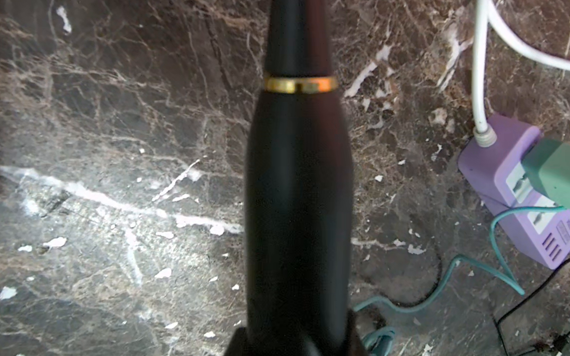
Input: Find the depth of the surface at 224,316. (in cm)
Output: 22.1 centimetres.
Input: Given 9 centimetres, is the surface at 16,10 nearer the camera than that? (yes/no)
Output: No.
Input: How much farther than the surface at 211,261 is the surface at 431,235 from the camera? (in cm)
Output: 7.1 centimetres.
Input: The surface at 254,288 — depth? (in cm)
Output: 7.0 centimetres.
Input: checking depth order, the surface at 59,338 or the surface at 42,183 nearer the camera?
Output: The surface at 42,183.
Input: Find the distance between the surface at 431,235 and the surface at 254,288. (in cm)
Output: 24.0 centimetres.
